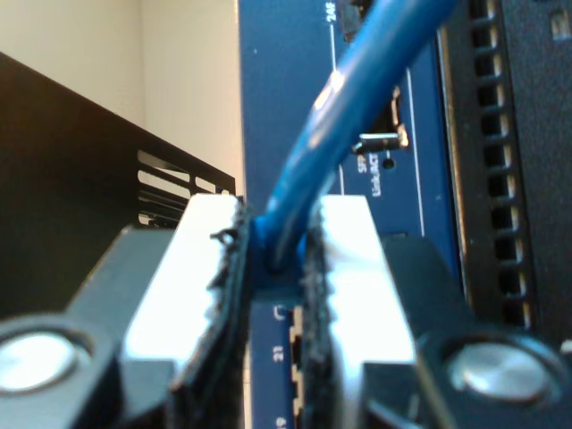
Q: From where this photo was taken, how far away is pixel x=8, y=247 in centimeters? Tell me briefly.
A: In camera coordinates, pixel x=8, y=247 has a depth of 26.0 cm.
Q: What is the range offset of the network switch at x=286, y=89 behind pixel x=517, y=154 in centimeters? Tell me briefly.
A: The front-to-back separation from pixel x=517, y=154 back to the network switch at x=286, y=89 is 2.6 cm.
